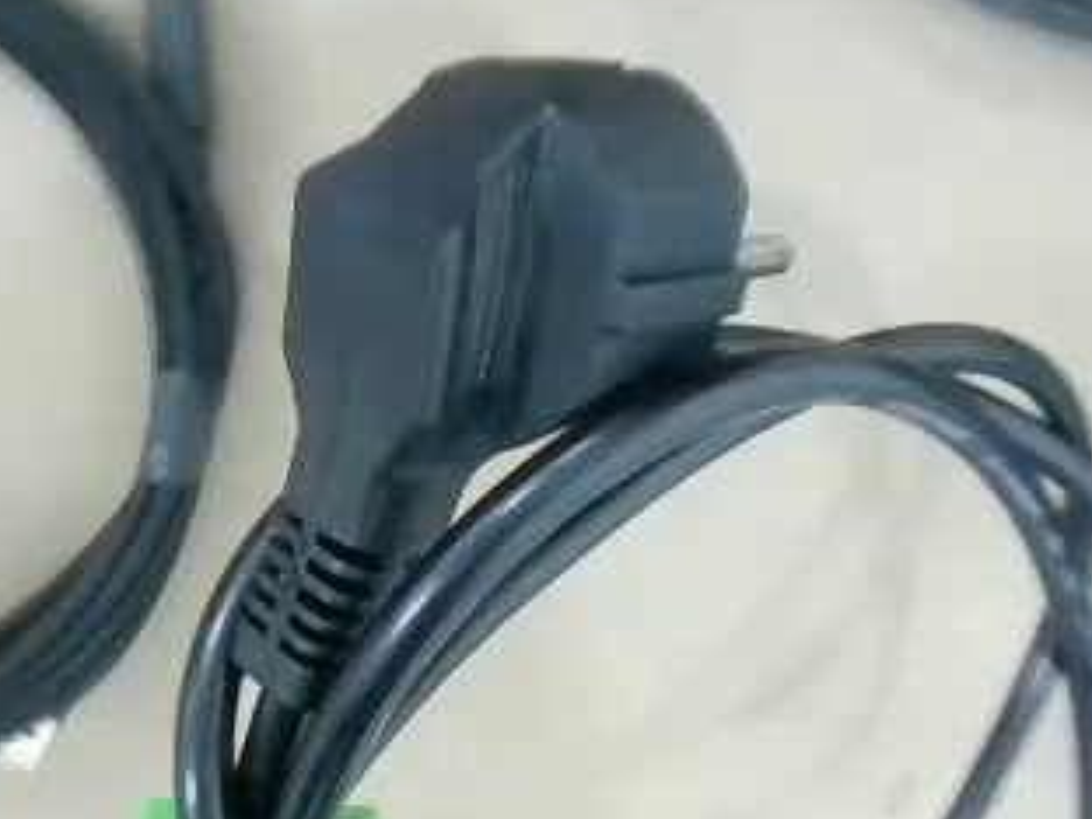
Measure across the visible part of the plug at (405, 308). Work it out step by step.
Actual span ≈ 3.0 cm
Opposite edges: (298, 184), (519, 441)
Span in the image = √((519 - 298)² + (441 - 184)²) = 339 px
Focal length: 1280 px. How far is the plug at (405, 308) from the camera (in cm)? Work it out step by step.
Depth = focal length · actual span / span in the image = 1280 · 3.0 / 339 = 11.3 cm
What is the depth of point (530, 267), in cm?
10.5
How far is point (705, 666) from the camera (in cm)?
27.4
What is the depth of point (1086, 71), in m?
0.237
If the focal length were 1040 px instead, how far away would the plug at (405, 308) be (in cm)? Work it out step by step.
Depth = focal length · actual span / span in the image = 1040 · 3.0 / 339 = 9.2 cm
